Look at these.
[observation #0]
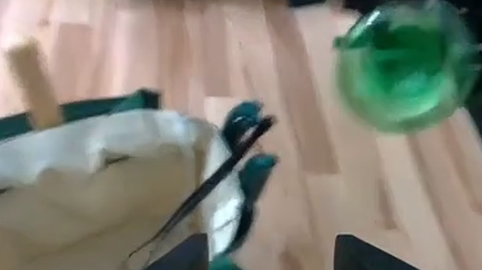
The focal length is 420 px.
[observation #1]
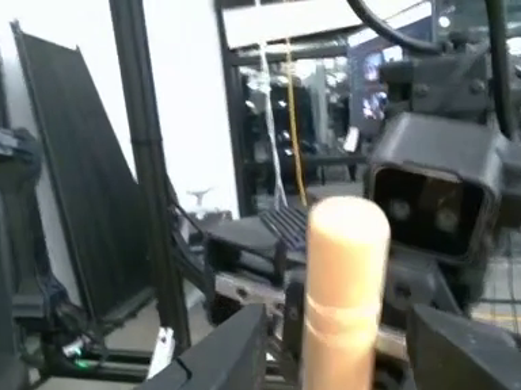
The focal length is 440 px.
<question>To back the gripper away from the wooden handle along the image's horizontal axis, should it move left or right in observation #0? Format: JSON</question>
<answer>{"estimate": "right"}</answer>
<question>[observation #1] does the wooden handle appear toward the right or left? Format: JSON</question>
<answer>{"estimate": "right"}</answer>
